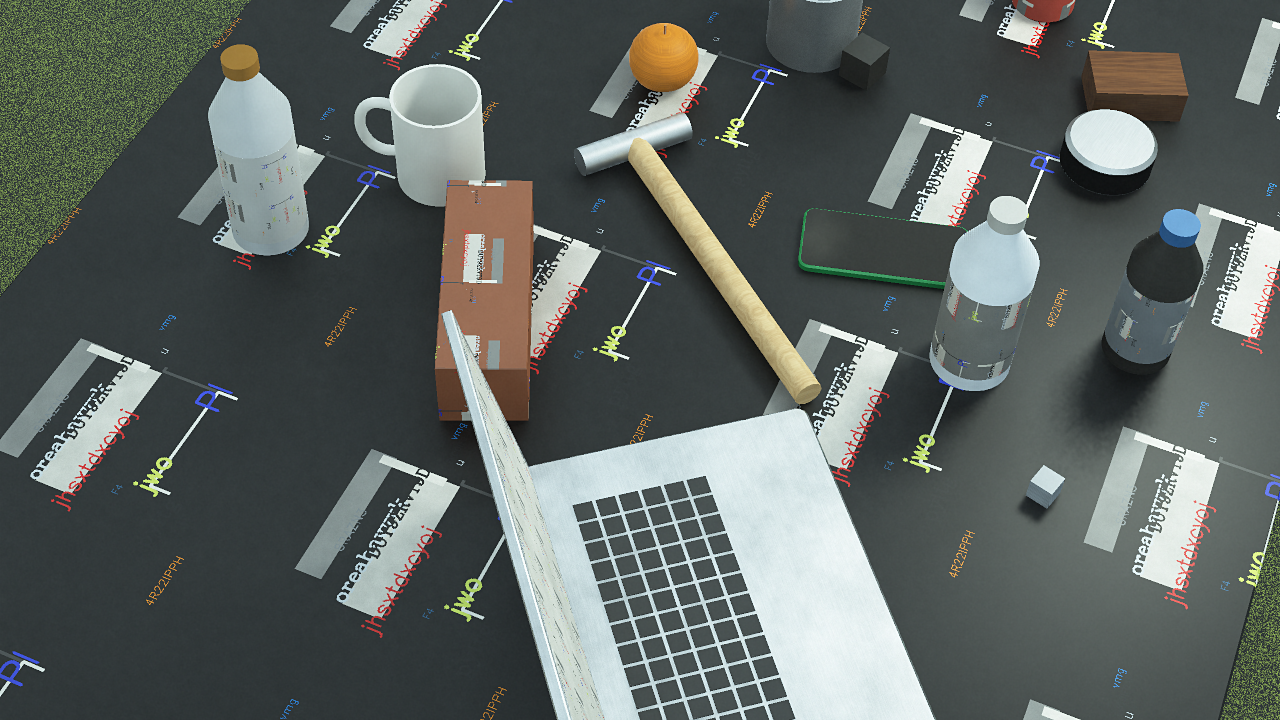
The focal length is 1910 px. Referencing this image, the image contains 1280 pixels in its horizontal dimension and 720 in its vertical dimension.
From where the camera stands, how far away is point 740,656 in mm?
1441

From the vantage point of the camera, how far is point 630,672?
1.430 meters

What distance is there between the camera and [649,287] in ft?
5.516

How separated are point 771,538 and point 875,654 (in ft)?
0.417

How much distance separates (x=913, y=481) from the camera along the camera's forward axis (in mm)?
1560

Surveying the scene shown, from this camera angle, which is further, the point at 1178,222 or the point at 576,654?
the point at 1178,222

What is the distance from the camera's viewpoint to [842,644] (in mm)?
1450

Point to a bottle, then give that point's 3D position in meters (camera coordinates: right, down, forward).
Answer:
[985, 299], at (0.276, -0.048, 1.527)

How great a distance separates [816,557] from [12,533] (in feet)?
2.079

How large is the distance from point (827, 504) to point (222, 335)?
0.536 metres

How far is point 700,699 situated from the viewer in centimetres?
141.7

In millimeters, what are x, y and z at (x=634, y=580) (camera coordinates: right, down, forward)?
(-4, 171, 1479)

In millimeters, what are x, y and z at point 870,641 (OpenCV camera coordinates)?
(175, 214, 1453)

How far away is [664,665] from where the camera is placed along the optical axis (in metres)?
1.434

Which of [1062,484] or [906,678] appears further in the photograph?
[1062,484]

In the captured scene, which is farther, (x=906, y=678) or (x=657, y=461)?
(x=657, y=461)

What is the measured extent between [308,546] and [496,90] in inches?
20.99

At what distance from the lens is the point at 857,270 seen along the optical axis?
66.50 inches

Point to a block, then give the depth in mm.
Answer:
(1135, 84), 1809 mm
